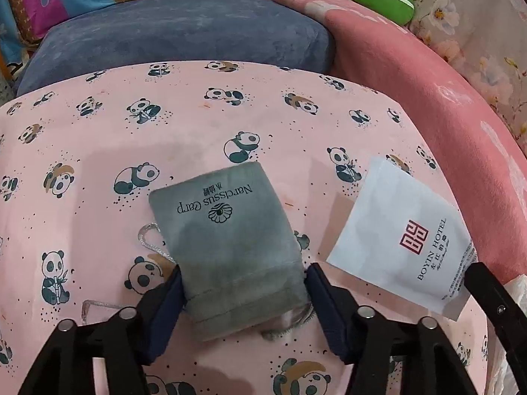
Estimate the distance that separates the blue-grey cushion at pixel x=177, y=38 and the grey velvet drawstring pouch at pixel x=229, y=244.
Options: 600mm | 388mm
388mm
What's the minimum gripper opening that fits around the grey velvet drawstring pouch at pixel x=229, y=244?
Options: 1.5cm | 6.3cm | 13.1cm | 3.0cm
6.3cm
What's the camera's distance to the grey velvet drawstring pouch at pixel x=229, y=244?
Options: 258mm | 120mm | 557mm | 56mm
120mm
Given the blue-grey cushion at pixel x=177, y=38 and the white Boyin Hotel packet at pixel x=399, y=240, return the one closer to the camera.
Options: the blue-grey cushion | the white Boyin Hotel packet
the white Boyin Hotel packet
